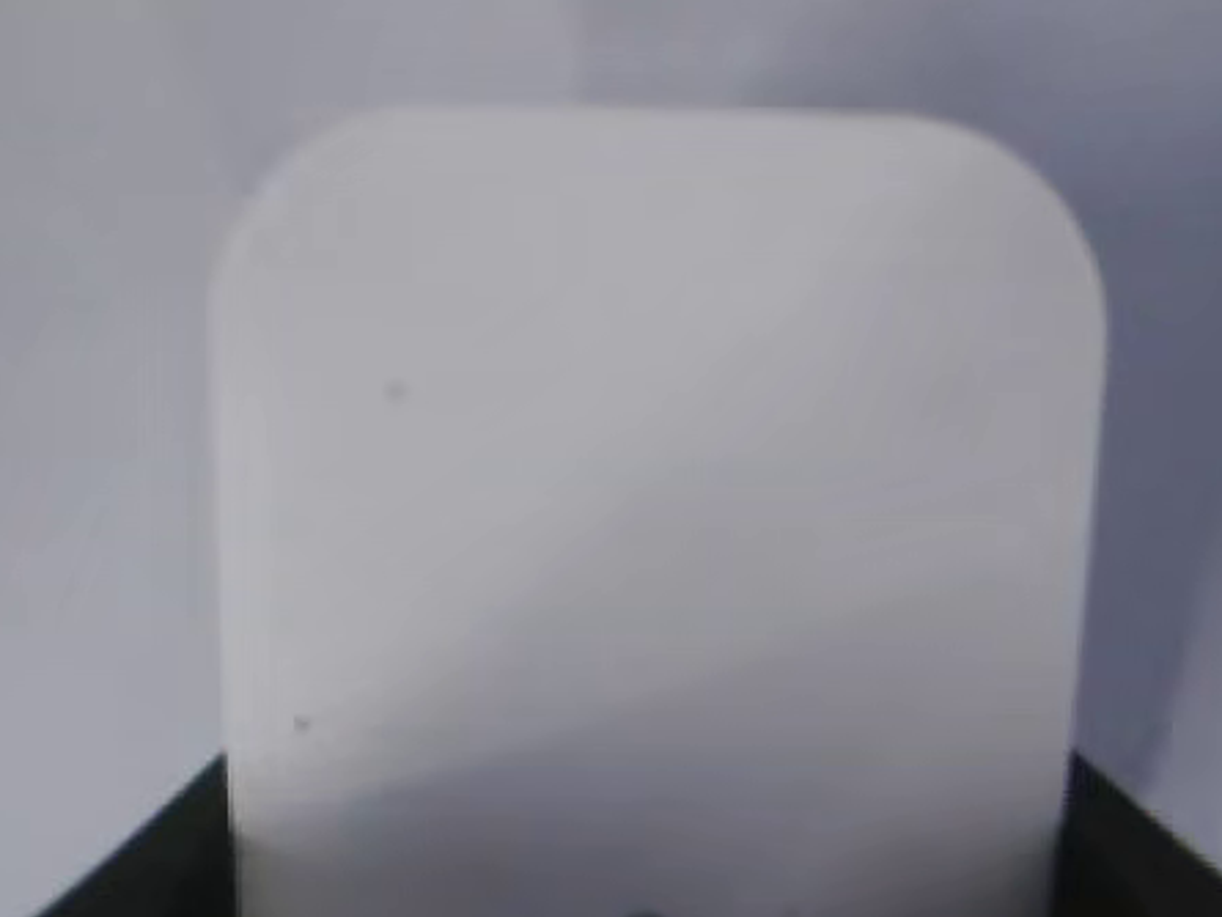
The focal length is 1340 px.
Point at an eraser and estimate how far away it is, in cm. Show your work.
Pixel: (646, 621)
Edge pixels: (223, 679), (1075, 679)
Apparent span = 1075 - 223 = 852 px
Physical span ~ 6.0 cm
Distance from the camera = focal length * physical span / apparent span = 1340 * 6.0 / 852 = 9.4 cm
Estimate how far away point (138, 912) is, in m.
0.086
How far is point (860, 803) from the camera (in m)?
0.095
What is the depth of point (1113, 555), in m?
0.167
